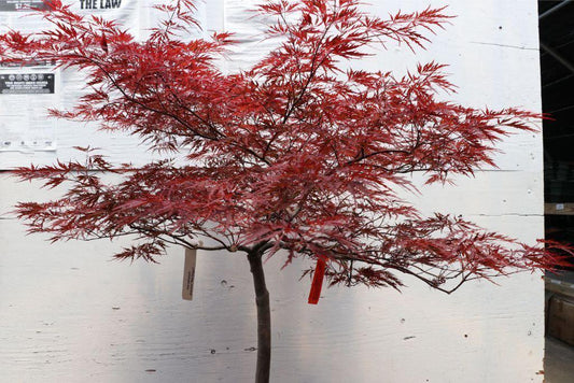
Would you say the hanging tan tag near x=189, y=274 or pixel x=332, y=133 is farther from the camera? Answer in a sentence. The hanging tan tag near x=189, y=274 is more distant.
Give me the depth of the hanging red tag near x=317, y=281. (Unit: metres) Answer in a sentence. The camera is 1.07m from the hanging red tag near x=317, y=281.
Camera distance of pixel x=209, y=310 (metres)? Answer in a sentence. It's about 1.50m away.
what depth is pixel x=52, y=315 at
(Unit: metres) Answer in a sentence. It's roughly 1.47m from the lens.
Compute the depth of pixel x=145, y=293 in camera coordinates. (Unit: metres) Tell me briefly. 1.49m from the camera.
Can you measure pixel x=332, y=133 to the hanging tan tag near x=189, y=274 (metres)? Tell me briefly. Best guess: 0.51m.
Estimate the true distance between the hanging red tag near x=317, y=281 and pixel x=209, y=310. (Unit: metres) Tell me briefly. Roughly 0.55m.
